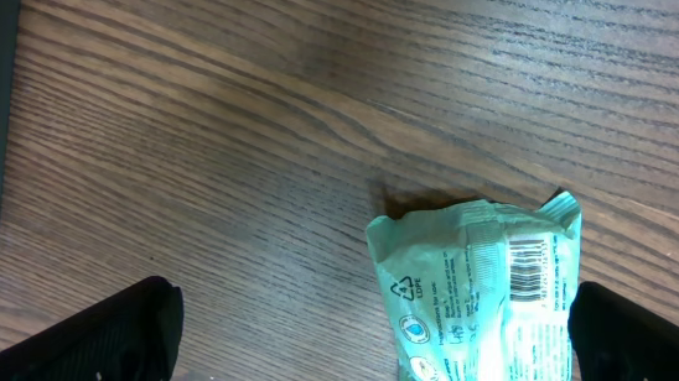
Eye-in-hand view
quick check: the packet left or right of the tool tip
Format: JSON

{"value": "right"}

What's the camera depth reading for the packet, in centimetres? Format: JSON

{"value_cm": 15.3}

